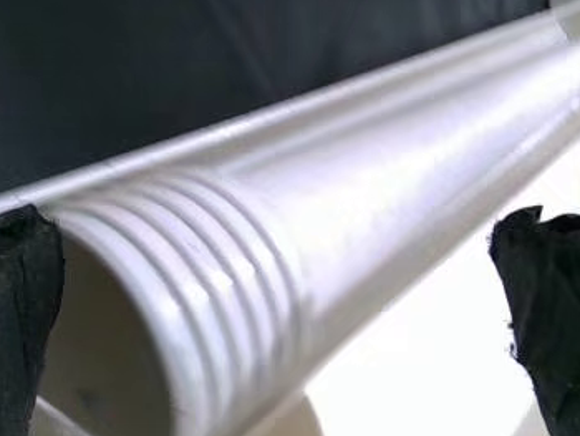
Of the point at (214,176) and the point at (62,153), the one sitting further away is the point at (62,153).
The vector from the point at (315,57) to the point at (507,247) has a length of 149 millimeters.
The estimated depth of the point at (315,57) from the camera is 241 millimeters.
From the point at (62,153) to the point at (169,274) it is 68 millimeters.
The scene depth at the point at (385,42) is 277 millimeters.
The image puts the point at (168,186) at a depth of 116 millimeters.
